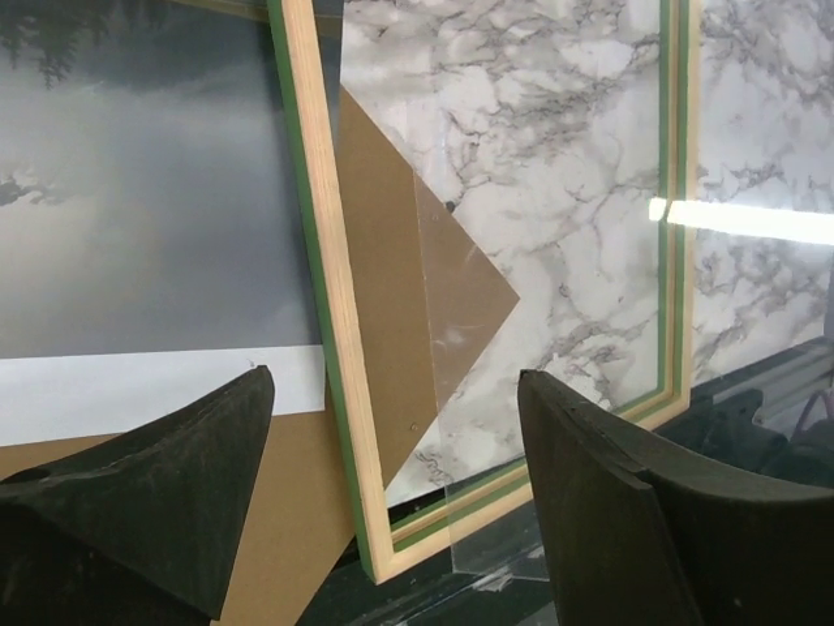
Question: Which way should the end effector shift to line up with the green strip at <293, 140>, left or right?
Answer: From what I can see, left.

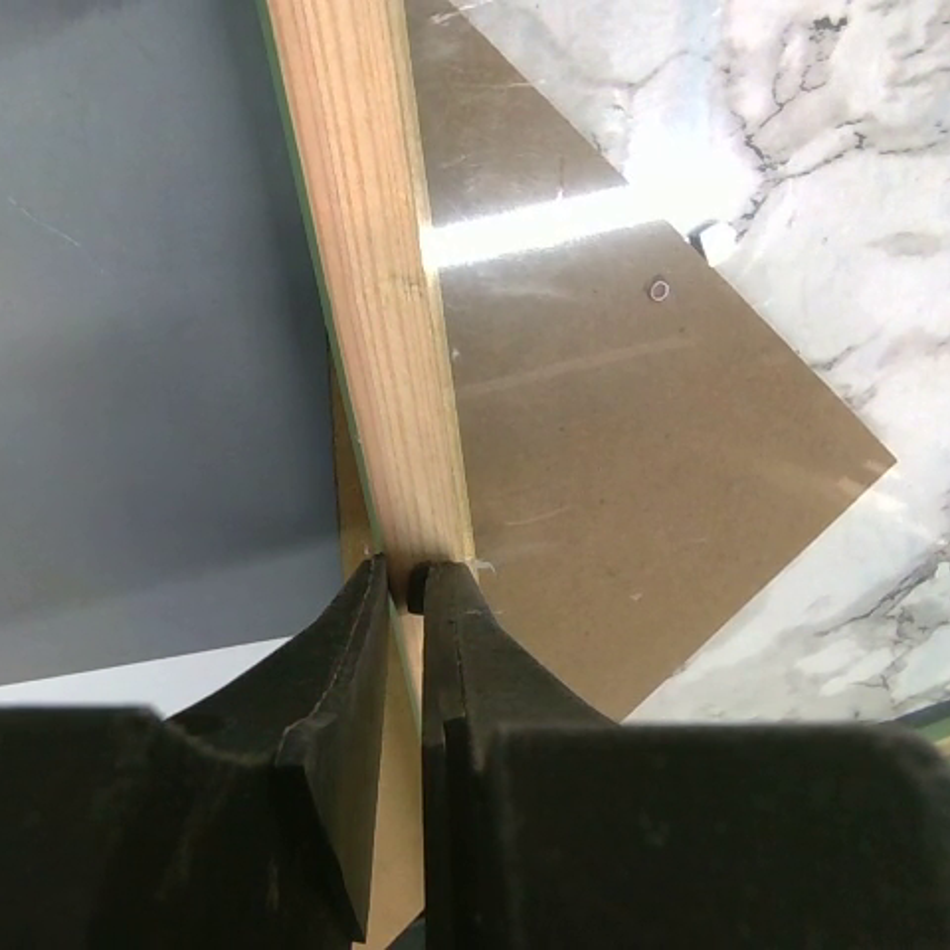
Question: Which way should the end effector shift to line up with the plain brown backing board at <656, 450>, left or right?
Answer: From what I can see, right.

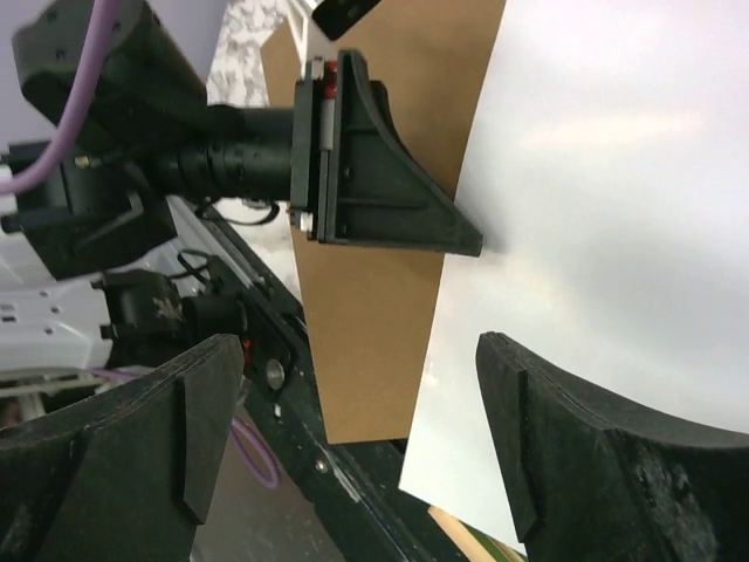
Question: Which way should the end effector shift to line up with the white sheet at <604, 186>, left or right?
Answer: From what I can see, right.

